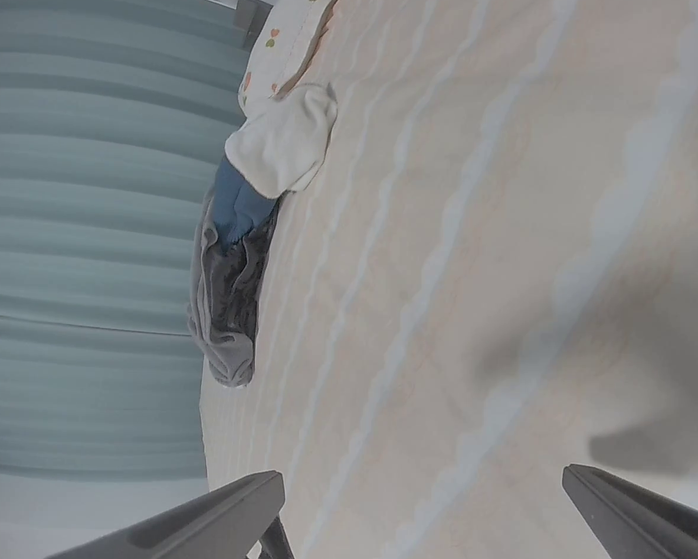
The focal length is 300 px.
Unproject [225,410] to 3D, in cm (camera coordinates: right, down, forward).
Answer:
(-34.0, 33.1, 75.5)

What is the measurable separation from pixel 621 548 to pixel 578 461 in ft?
0.147

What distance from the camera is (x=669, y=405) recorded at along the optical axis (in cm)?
5.5

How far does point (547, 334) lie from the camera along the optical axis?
3.88 inches

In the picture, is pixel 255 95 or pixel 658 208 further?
pixel 255 95

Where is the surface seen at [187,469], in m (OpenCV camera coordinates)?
(-1.504, 1.581, 2.291)

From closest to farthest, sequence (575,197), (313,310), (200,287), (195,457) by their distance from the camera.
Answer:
(575,197) < (313,310) < (200,287) < (195,457)

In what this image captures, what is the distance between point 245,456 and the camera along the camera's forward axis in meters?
0.523

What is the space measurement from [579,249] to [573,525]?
105 millimetres

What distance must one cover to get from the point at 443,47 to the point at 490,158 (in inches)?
4.85

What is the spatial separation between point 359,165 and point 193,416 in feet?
7.942

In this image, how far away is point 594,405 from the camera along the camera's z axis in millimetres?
77

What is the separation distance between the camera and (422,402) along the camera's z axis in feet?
0.503

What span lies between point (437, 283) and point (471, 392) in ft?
0.199

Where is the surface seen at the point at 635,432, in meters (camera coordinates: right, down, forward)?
(0.090, 0.047, 0.062)

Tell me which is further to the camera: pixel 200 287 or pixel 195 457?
pixel 195 457

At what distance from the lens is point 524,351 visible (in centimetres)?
10.6

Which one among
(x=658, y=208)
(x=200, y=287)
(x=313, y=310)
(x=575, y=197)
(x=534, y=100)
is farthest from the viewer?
(x=200, y=287)

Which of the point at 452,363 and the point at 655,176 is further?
the point at 452,363

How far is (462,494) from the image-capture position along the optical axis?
0.117 meters

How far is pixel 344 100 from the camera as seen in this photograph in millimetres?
338

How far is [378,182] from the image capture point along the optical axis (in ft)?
0.766

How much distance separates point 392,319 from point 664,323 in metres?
0.146
